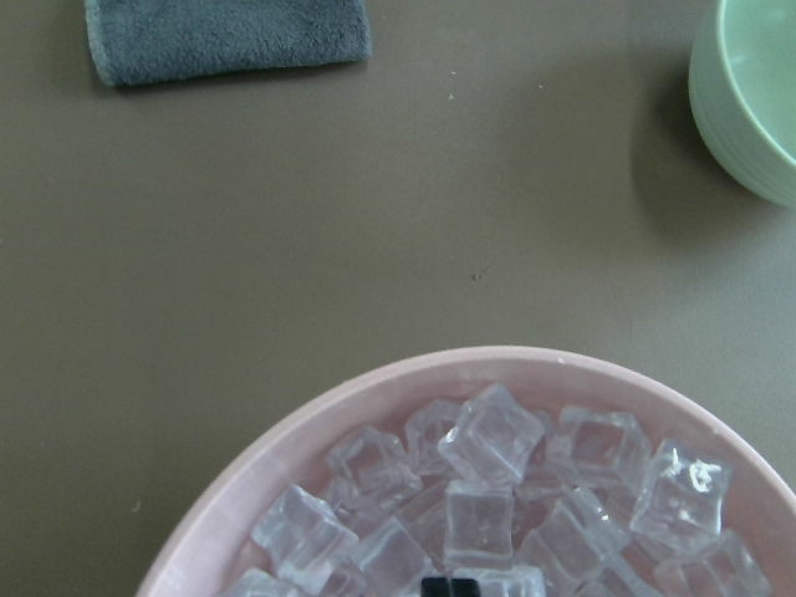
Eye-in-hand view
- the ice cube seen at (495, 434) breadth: 0.027 metres
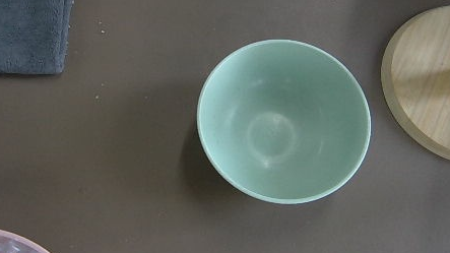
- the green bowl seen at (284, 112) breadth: 0.134 metres
